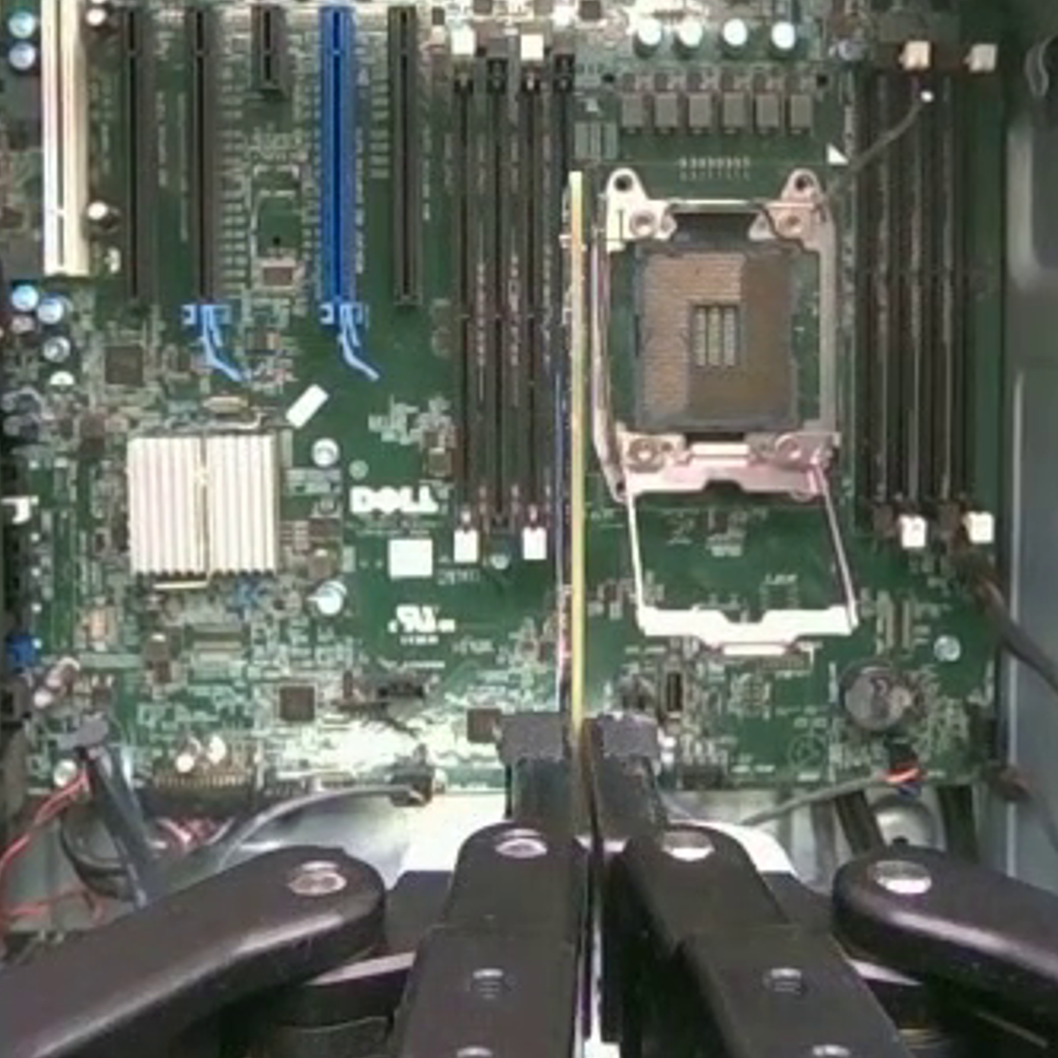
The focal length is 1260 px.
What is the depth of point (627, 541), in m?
0.393
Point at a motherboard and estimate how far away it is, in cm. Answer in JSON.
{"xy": [497, 243], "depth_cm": 38.6}
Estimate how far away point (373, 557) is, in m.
0.390
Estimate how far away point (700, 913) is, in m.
0.098
